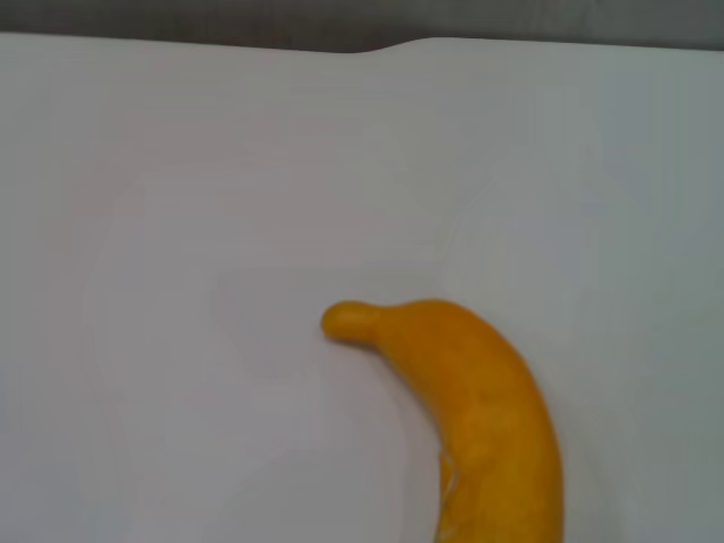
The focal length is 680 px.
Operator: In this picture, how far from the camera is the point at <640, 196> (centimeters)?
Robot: 33.5 cm
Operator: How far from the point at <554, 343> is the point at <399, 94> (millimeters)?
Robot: 192 mm
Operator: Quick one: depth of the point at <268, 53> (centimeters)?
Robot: 44.6 cm
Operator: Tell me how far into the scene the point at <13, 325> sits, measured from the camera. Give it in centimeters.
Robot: 31.0 cm
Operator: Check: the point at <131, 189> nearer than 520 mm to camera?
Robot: Yes
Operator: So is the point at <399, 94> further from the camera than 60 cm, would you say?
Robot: No
